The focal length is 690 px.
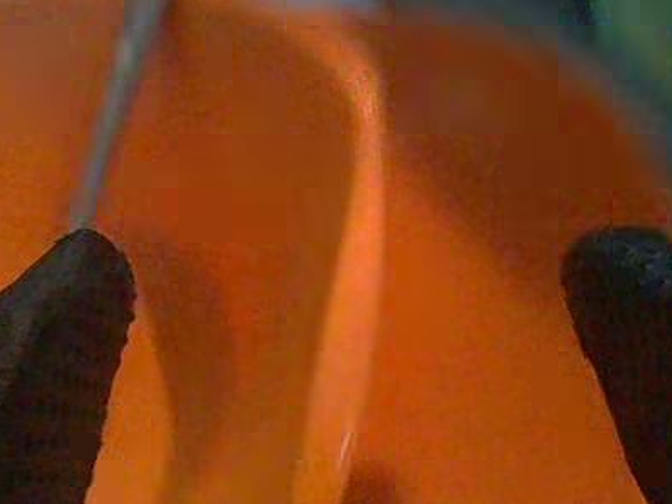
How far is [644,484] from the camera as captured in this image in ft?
0.28

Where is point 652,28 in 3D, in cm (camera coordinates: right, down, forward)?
(15.2, -10.8, 33.5)

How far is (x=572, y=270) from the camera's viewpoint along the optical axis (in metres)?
0.10

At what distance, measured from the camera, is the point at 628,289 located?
0.283ft

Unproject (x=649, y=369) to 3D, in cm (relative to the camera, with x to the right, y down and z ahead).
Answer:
(3.7, 1.4, 8.4)

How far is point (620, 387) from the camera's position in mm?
90

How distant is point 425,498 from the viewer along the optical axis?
146mm

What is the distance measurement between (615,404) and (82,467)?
67mm

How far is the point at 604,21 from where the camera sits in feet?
1.14

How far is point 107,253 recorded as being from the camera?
0.09 meters

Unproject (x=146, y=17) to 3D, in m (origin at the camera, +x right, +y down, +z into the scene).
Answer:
(-0.041, -0.051, 0.145)

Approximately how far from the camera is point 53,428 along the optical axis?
7.3cm

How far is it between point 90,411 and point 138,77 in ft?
0.30

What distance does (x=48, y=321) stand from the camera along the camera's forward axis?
0.07m
